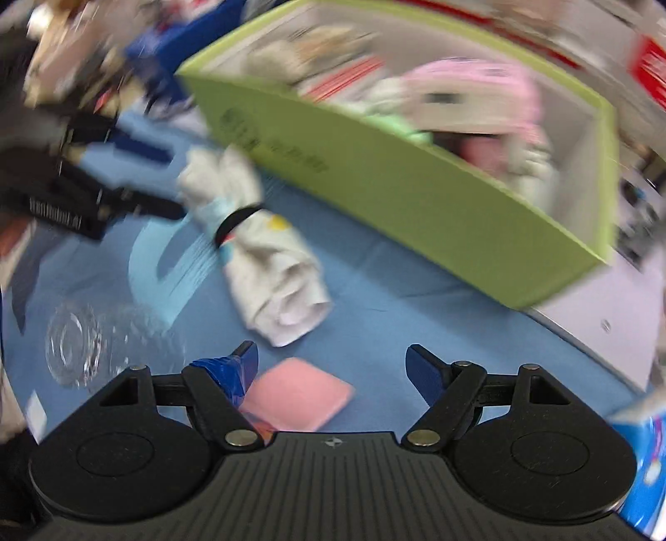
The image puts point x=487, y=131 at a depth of 5.2 in.
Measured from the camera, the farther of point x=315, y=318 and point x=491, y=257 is point x=315, y=318.
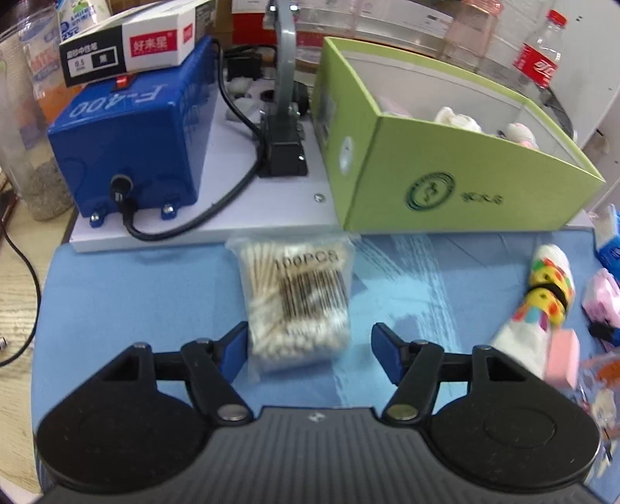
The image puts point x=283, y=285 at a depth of 5.9 in.
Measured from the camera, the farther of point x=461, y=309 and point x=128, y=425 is point x=461, y=309.
